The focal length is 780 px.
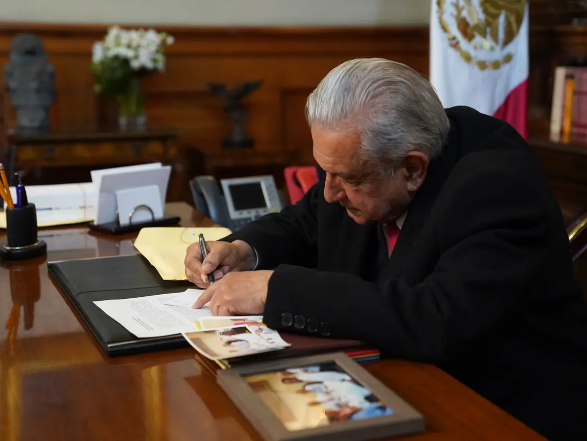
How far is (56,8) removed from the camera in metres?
4.62

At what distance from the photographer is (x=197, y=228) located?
85.8 inches

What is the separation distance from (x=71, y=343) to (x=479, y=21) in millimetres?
2840

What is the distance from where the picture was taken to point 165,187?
2.38m

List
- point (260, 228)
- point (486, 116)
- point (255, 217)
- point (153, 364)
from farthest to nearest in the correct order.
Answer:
point (255, 217), point (260, 228), point (486, 116), point (153, 364)

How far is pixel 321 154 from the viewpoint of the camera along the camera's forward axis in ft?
4.88

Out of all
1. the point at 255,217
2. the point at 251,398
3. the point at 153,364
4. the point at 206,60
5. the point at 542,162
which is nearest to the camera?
the point at 251,398

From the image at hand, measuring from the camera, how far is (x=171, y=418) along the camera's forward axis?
104 centimetres

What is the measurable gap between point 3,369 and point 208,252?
0.58 meters

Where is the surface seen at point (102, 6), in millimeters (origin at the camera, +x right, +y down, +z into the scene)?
(-1148, -1282, 4691)

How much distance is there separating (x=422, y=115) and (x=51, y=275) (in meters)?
0.93

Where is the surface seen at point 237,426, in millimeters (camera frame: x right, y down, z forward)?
(-72, 266, 1008)

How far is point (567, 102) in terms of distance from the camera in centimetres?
417

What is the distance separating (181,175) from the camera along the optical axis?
14.6 feet

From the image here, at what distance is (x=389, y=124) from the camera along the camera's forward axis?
4.59 feet

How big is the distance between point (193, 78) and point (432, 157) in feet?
12.0

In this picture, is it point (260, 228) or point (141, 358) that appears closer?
point (141, 358)

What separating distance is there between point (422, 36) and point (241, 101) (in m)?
1.33

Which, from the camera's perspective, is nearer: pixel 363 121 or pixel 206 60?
pixel 363 121

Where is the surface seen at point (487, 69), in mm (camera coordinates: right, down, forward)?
(916, -716, 3682)

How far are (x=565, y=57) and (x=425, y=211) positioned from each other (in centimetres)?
333

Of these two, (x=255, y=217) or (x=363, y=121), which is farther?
(x=255, y=217)

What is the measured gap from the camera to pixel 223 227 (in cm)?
228
